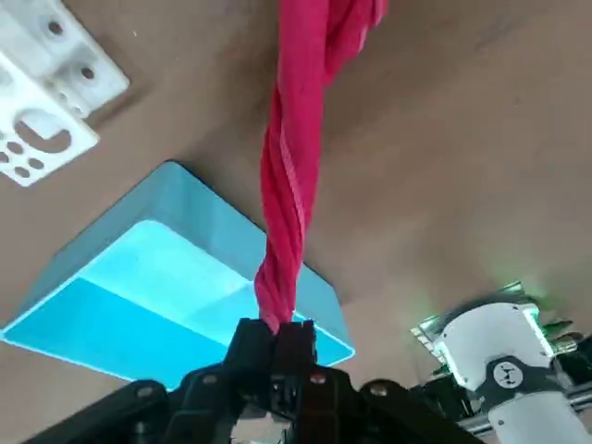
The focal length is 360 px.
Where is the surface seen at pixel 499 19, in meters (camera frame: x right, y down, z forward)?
(0.168, -0.172, 0.295)

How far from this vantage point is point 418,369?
0.76 metres

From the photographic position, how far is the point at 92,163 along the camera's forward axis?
13.58 inches

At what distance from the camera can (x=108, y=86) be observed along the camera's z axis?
0.29 m

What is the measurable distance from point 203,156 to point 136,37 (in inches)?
4.53

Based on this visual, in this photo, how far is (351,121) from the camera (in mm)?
345

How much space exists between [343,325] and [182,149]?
0.961 feet

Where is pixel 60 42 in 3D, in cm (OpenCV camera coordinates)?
(-18.1, -13.9, 26.9)

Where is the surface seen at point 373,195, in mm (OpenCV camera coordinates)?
(86, -35, 412)

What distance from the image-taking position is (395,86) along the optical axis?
1.068 feet

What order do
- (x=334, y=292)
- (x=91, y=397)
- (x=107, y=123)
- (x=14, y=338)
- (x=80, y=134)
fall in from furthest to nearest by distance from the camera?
(x=91, y=397), (x=334, y=292), (x=14, y=338), (x=107, y=123), (x=80, y=134)

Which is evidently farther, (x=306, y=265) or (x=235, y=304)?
(x=235, y=304)

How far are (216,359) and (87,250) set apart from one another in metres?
0.31

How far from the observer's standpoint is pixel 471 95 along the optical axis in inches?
13.36

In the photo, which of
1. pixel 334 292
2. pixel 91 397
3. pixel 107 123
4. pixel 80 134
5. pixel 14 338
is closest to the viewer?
pixel 80 134

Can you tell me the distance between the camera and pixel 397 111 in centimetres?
34.3

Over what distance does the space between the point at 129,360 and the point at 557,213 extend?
58.8 centimetres

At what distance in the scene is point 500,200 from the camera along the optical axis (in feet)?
1.45

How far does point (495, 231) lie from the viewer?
480 millimetres

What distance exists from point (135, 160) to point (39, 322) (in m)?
0.21

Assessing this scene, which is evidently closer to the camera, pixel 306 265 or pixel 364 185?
pixel 364 185

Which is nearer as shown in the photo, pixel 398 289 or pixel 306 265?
pixel 306 265

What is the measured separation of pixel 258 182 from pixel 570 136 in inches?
13.43
